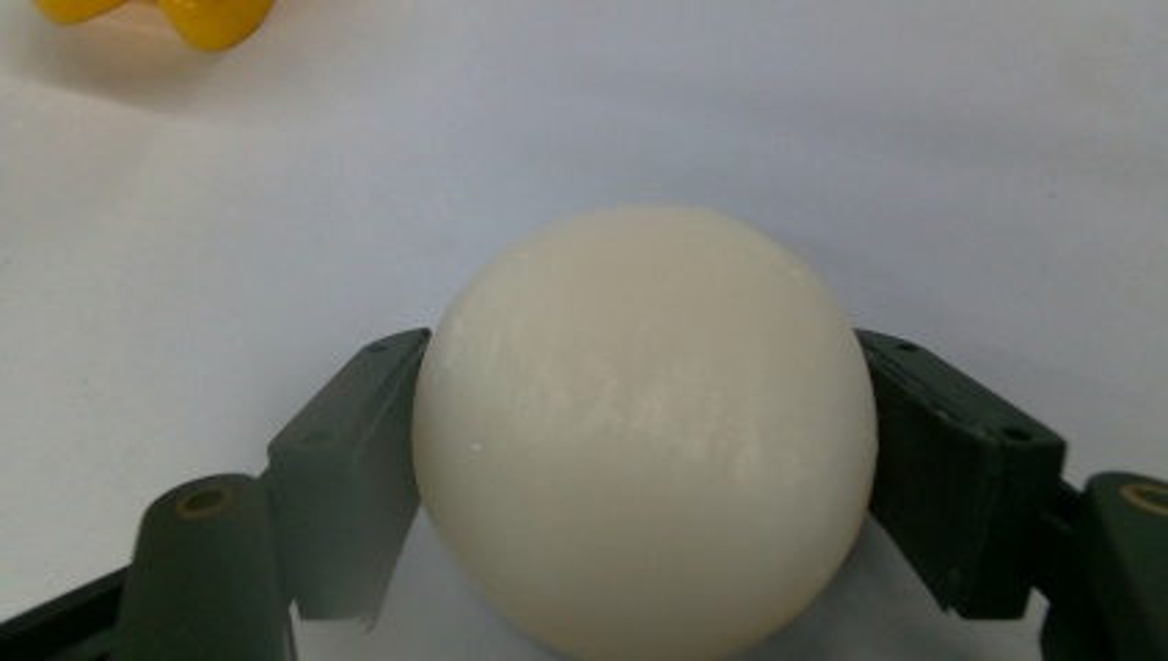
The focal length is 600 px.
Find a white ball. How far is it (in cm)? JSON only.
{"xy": [645, 408], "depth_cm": 7.0}
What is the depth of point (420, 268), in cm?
13.7
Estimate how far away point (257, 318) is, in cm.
13.9
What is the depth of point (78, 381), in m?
0.140
